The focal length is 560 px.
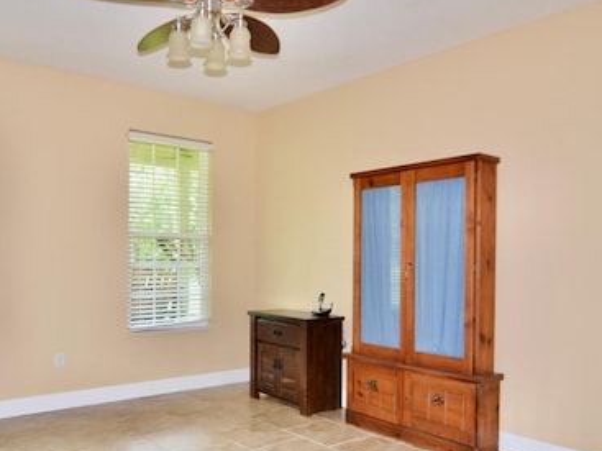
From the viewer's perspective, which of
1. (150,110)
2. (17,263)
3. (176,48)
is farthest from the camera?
(150,110)

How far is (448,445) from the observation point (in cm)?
362

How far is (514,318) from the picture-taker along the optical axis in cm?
384

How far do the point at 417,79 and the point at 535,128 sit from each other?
1.04 metres

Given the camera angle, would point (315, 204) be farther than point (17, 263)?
Yes

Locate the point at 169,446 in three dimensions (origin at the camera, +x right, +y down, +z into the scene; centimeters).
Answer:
(-87, 147, 356)

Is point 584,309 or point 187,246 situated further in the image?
point 187,246

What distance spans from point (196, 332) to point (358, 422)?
1.91 m

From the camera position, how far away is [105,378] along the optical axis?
4.68m

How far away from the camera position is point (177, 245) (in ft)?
17.3

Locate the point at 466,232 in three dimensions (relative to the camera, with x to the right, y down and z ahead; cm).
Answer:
(104, 5, 374)

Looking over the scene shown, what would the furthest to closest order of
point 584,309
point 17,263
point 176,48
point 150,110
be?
point 150,110 → point 17,263 → point 584,309 → point 176,48

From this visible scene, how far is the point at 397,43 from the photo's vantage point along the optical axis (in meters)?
4.15

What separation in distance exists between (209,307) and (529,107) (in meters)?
3.29

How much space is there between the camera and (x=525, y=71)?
3.89 meters

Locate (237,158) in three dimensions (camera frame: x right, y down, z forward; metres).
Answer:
(-0.68, -0.69, 5.82)

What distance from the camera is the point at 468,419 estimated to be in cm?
354

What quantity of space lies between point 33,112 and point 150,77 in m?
1.01

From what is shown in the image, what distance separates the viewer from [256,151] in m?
5.97

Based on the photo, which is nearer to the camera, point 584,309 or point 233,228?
point 584,309

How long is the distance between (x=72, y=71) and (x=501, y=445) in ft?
14.1

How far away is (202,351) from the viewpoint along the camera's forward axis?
5.38 m

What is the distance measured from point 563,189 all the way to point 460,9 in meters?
1.27
